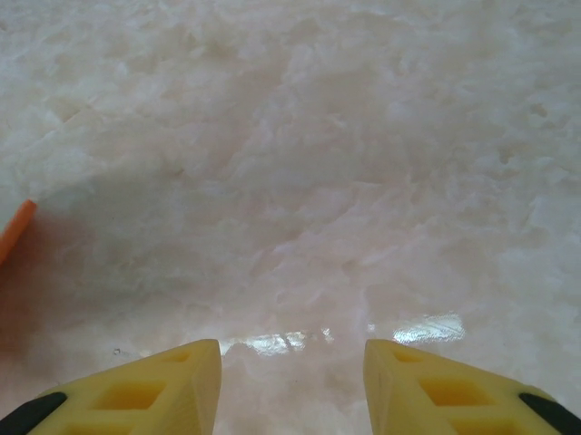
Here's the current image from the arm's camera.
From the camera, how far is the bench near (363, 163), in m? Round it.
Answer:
0.29m
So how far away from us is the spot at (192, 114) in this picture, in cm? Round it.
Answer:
33cm
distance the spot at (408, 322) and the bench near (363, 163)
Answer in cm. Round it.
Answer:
13cm
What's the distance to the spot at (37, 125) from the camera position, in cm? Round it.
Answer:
35cm
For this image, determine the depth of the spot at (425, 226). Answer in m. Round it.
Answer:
0.27m
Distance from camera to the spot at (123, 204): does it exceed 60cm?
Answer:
no
